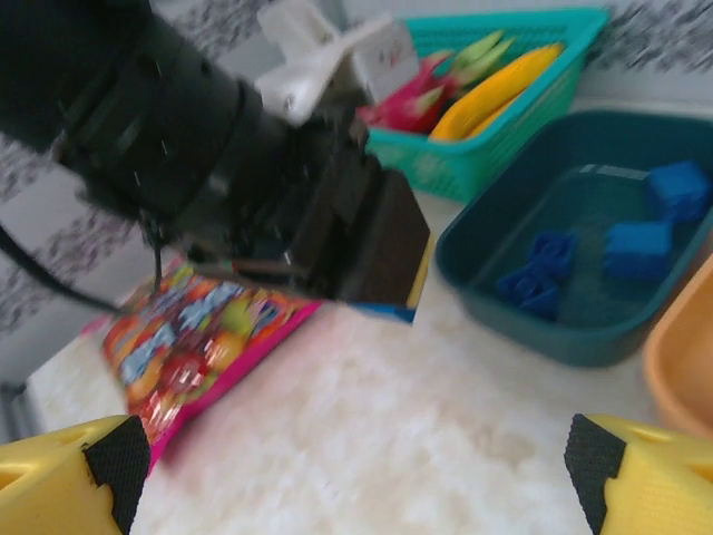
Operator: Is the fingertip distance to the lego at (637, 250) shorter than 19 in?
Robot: yep
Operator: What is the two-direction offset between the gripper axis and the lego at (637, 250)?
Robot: In the end effector's frame, pointing the fingers straight at the lego at (637, 250) calls for a shift of 8.4 in right and 2.2 in down.
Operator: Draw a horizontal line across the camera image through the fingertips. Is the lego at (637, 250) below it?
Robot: Nope.
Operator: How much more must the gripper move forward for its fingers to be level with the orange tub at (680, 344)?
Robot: About 6.3 in along the axis.
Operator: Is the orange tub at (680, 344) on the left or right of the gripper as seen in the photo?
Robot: Going by the photo, right.
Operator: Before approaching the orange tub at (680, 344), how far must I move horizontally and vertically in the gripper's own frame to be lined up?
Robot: Move the gripper 8.2 in right and 3.6 in down.
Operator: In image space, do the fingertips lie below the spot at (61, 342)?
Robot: Yep.
